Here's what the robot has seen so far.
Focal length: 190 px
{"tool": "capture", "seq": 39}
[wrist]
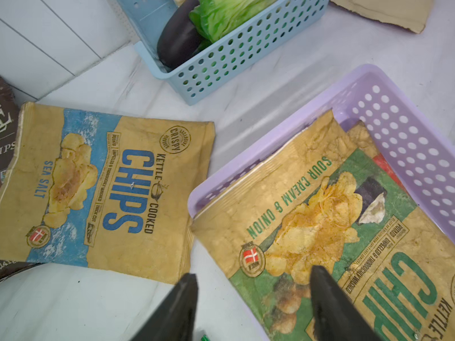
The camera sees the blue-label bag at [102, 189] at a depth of 284 millimeters.
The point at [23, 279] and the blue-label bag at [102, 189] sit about 169 millimeters from each other.
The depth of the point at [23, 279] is 298 millimeters.
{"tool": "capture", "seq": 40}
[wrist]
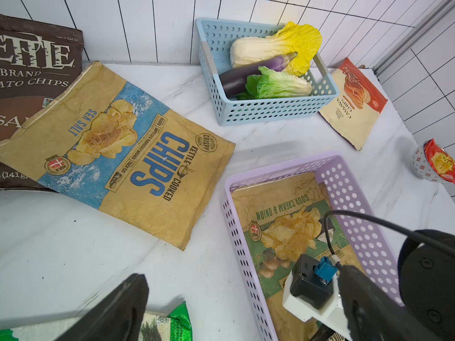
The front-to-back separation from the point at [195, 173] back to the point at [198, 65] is 141 millimeters.
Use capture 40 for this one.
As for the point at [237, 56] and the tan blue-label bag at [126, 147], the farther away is the point at [237, 56].
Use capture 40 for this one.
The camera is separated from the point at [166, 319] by 256 millimeters.
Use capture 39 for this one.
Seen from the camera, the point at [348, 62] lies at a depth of 283 millimeters.
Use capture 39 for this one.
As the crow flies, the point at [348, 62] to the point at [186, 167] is 288 millimeters.
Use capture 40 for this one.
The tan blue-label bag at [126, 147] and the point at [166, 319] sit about 245 millimeters from each other.
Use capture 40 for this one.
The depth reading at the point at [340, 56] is 602 millimeters.
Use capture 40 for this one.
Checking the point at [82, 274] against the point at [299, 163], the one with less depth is the point at [82, 274].
